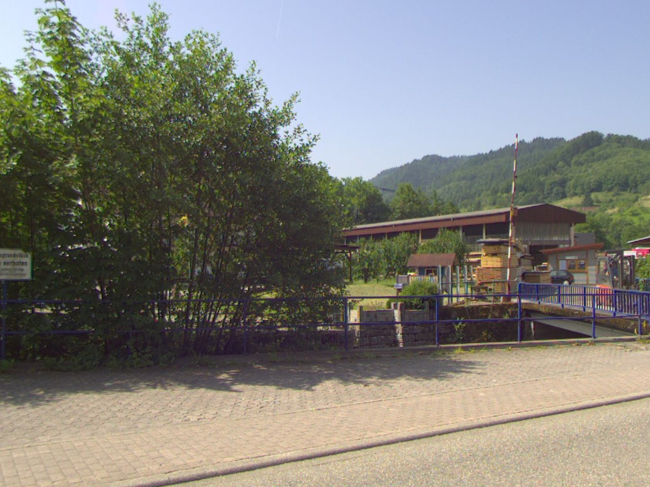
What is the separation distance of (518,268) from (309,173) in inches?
1389

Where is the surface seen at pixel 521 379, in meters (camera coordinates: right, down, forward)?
(2.78, 1.86, 8.19)

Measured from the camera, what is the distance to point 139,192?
367 inches

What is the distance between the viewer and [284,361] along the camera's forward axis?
975 centimetres

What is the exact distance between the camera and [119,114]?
27.6 feet

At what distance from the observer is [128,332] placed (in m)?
10.1

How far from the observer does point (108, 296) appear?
9673 mm

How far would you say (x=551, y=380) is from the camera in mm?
8095

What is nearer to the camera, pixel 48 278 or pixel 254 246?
pixel 48 278

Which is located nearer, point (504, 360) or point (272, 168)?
point (272, 168)

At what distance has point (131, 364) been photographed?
366 inches

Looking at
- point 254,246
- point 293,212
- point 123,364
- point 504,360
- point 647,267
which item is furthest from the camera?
point 647,267

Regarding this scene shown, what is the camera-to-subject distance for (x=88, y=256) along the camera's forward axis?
9240 millimetres

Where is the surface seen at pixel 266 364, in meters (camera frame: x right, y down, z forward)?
(-0.99, 1.97, 9.58)

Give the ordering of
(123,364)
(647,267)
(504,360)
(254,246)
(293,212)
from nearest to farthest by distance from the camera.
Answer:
1. (123,364)
2. (504,360)
3. (293,212)
4. (254,246)
5. (647,267)

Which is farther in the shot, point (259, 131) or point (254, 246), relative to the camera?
point (254, 246)

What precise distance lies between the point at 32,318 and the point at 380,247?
55.0 metres

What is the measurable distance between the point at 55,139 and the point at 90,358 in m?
3.63

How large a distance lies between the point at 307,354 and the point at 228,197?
348 centimetres

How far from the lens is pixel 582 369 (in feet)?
29.8

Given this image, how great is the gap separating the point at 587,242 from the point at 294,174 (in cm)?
4906

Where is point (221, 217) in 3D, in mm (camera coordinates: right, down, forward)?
(-2196, -537, 12029)

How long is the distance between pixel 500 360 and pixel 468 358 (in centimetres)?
63
